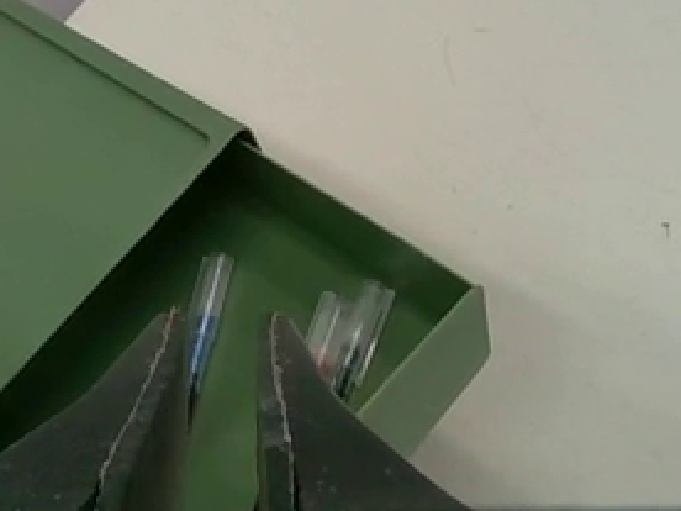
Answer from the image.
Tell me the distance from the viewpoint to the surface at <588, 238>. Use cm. 56.9
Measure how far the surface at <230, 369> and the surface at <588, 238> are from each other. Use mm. 253
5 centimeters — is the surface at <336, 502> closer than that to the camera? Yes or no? No
